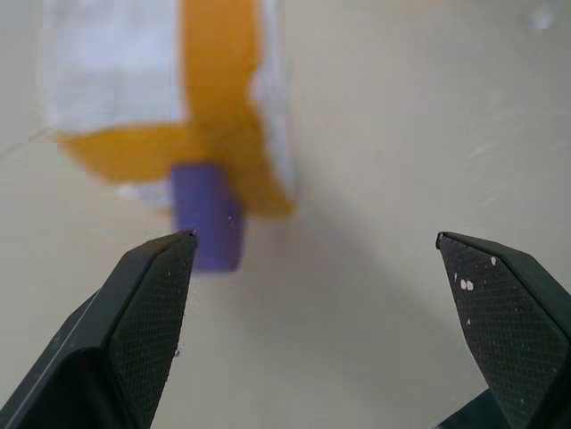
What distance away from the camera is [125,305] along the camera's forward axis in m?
0.063

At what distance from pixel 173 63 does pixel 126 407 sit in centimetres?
11.2

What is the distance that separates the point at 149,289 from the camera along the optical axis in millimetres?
69

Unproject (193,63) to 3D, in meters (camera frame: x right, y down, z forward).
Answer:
(-0.034, -0.056, 0.128)

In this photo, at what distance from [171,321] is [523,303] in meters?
0.074

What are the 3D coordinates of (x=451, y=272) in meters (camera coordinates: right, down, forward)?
(0.045, 0.015, 0.095)

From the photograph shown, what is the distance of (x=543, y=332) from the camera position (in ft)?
0.201

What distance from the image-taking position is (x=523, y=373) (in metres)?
0.067

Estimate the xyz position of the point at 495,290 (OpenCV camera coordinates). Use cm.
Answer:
(4.5, 1.6, 7.5)

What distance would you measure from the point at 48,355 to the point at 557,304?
0.087m

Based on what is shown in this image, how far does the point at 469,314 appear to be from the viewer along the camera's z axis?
86 millimetres

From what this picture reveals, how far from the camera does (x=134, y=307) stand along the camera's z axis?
2.48 inches

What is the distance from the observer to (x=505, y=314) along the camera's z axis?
0.237 ft

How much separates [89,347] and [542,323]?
0.077m

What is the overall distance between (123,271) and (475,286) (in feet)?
0.260

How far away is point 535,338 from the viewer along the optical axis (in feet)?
0.207

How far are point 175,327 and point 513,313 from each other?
0.074m

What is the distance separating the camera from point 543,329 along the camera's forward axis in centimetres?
6.1
